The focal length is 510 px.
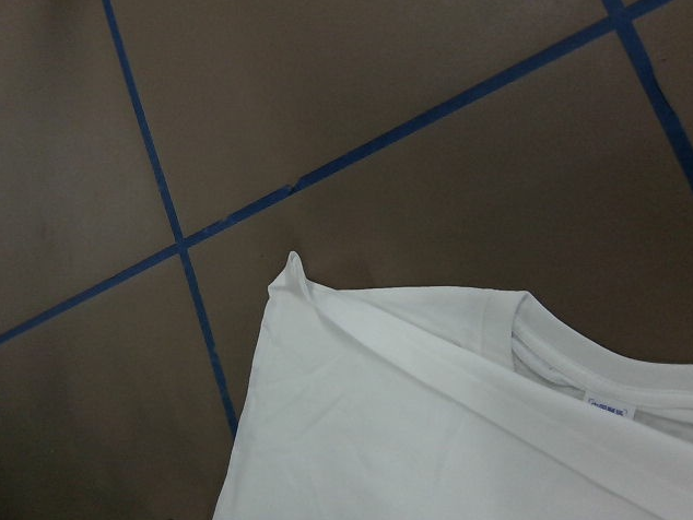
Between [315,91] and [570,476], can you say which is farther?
[315,91]

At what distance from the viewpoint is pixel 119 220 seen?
50.6cm

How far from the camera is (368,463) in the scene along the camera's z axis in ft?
1.280

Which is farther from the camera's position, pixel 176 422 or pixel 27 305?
pixel 27 305

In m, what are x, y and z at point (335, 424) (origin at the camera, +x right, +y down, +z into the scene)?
(-0.009, 0.131, 0.402)

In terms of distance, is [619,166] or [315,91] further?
[315,91]

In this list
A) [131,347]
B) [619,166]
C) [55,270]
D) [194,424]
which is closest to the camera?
[619,166]

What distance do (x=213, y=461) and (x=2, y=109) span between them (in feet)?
1.560

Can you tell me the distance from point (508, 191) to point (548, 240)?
0.043 meters

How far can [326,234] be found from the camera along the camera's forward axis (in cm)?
41.1

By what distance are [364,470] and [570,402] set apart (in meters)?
0.161

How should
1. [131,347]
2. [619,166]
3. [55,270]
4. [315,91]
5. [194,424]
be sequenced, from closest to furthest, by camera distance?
[619,166]
[315,91]
[194,424]
[131,347]
[55,270]

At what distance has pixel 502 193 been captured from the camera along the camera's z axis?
0.357m

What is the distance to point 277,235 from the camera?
16.92 inches

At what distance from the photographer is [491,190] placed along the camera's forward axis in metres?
0.359

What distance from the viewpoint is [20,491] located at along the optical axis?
56.4 centimetres

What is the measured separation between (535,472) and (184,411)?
11.99 inches

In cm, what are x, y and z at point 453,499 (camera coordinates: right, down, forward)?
(7.7, 17.3, 36.5)

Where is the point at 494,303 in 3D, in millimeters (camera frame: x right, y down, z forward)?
(104, 30, 356)

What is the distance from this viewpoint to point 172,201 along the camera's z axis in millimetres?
478

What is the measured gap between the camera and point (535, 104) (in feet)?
1.143

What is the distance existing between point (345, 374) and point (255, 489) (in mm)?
134

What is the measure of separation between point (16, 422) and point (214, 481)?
0.279 meters
